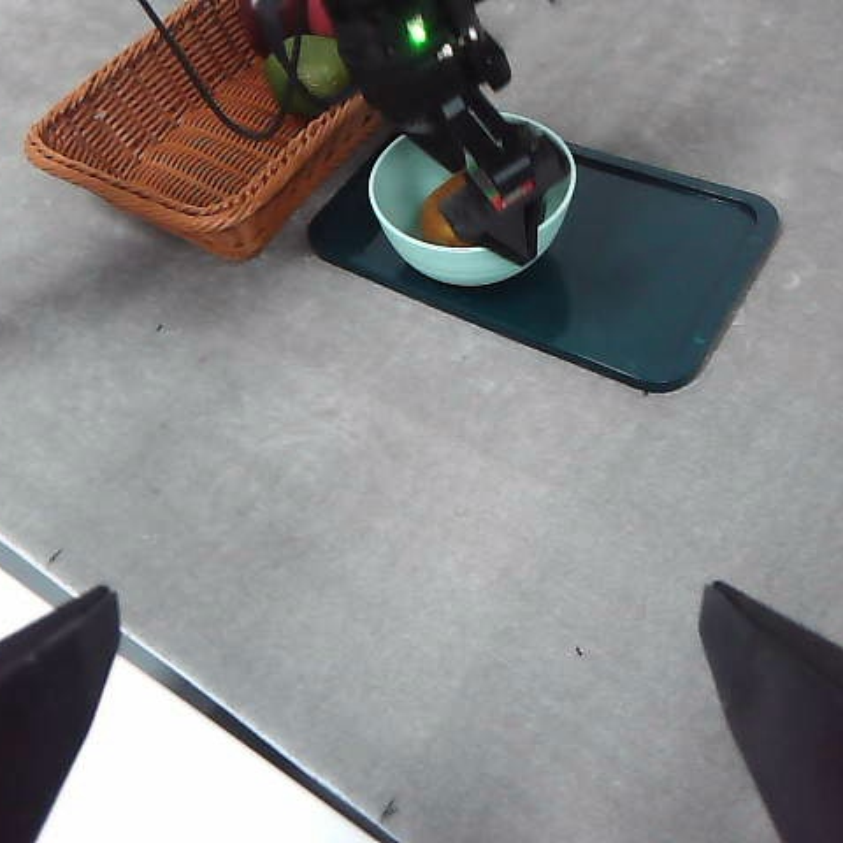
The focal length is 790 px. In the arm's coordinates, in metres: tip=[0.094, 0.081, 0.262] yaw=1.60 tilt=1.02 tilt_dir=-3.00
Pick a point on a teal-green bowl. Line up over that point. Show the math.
Teal-green bowl: pixel (404, 174)
Spot straight below the gripper: below the image
Gap right in the image ≈ -0.037 m
Gap up in the image ≈ 0.363 m
Image right, in the arm's axes = (cos(yaw), sin(yaw)) = (cos(1.60), sin(1.60)) = (-0.029, 1.000)
Image up, in the arm's axes = (-sin(yaw), cos(yaw)) = (-1.000, -0.029)
Move = gap right × image right + gap up × image up = -0.037 × (-0.029, 1.000) + 0.363 × (-1.000, -0.029) = (-0.362, -0.048) m
New position = tip + move = (0.094, 0.081) + (-0.362, -0.048) = (-0.268, 0.033) m
Distance to move = √((-0.362)² + (-0.048)²) = 0.365 m
Lined up already (within 0.02 m)? 0.365 ≥ 0.02, so no
